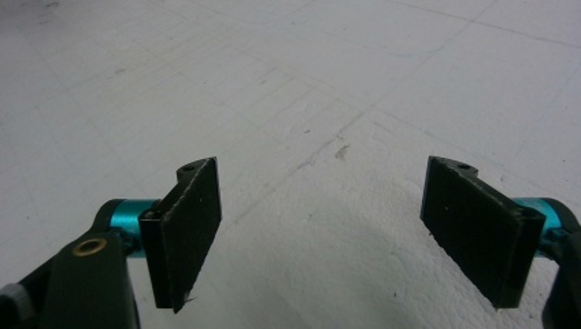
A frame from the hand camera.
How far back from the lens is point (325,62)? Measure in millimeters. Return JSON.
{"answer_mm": 211}
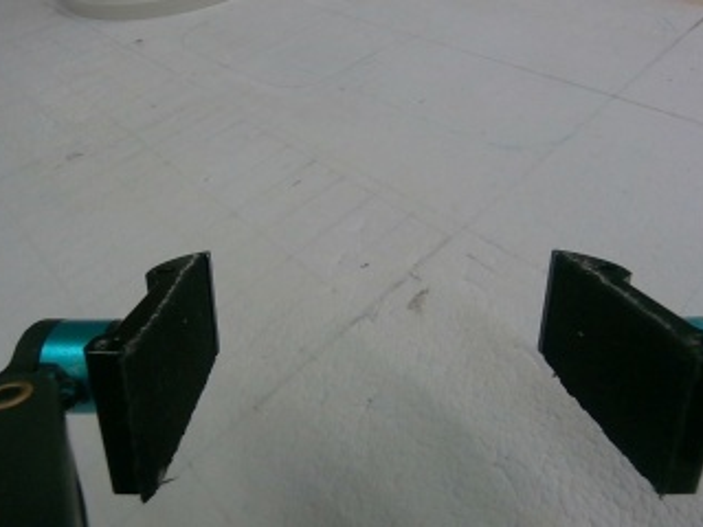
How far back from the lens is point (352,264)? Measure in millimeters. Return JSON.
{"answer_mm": 178}
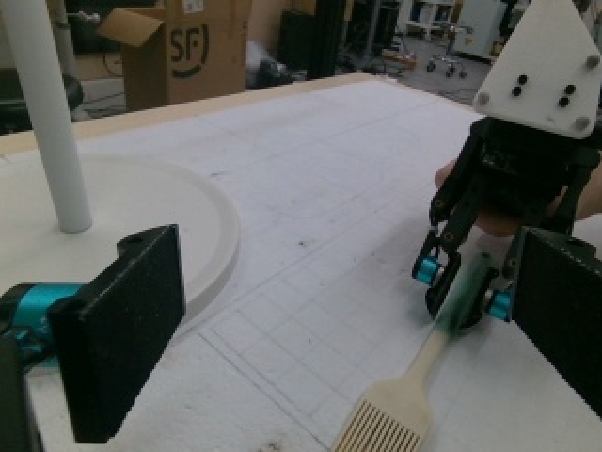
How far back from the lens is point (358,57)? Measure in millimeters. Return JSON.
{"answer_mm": 3821}
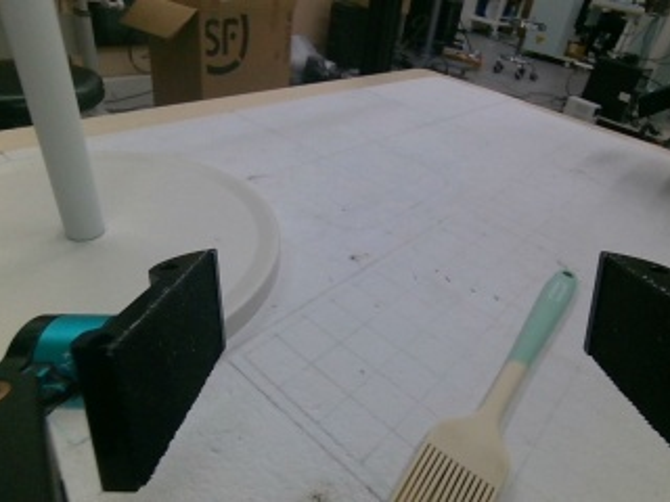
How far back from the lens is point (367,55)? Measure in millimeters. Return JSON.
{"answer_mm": 1554}
